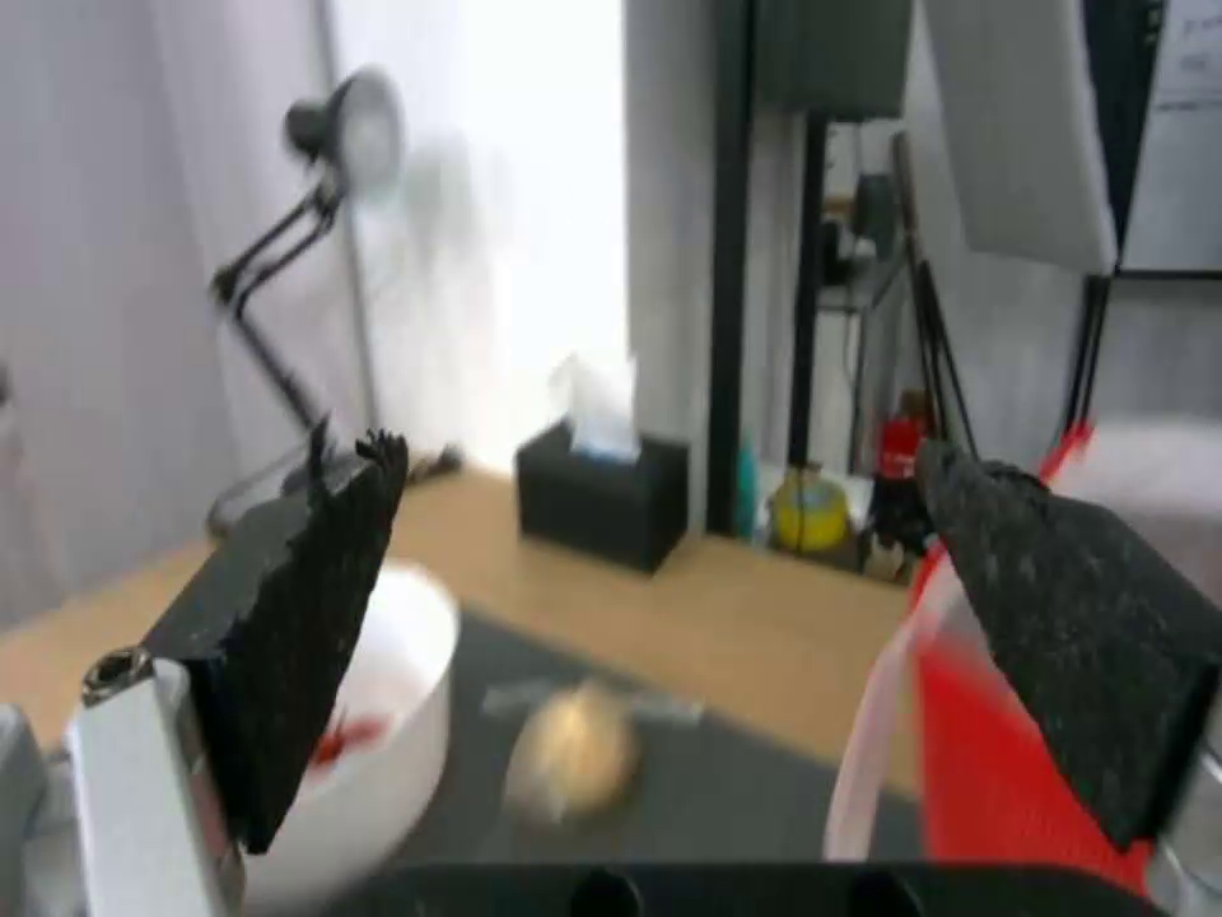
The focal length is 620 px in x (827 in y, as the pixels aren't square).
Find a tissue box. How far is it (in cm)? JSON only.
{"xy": [612, 511], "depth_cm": 76.7}
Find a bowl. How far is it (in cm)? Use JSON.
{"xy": [358, 804], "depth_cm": 42.5}
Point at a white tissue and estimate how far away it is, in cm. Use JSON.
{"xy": [596, 383], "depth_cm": 79.0}
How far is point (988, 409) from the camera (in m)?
2.66
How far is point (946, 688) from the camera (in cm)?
23.1
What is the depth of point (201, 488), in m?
1.23
